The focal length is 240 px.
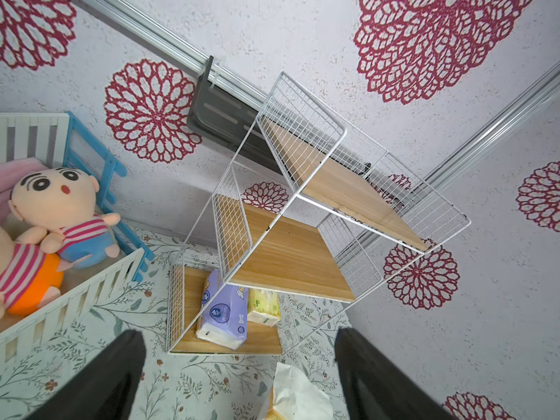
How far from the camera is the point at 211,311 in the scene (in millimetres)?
489

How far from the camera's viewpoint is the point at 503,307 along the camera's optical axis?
2.208ft

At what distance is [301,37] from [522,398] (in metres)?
0.869

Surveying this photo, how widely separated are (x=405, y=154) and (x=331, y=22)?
427mm

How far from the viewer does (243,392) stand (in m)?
0.482

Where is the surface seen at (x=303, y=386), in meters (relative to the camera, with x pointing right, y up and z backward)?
(0.038, -0.292, -0.427)

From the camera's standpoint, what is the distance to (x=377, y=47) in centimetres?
51.4

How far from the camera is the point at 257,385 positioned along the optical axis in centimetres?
51.6

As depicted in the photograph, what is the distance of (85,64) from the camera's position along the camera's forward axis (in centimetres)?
38.0

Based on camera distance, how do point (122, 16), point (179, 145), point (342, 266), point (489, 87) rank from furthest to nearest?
point (342, 266), point (489, 87), point (179, 145), point (122, 16)

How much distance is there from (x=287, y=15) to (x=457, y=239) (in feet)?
2.428

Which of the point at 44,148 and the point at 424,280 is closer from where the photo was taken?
the point at 44,148

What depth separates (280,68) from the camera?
0.488 metres

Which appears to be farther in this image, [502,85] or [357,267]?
[357,267]

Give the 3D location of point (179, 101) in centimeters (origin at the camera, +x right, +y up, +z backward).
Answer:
(-21.5, 21.6, -47.0)

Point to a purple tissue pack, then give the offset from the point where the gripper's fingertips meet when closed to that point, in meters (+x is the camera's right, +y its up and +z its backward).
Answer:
[222, 313], offset (-0.113, -0.159, -0.400)

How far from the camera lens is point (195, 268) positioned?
1.951 feet

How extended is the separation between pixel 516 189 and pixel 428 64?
0.404 meters
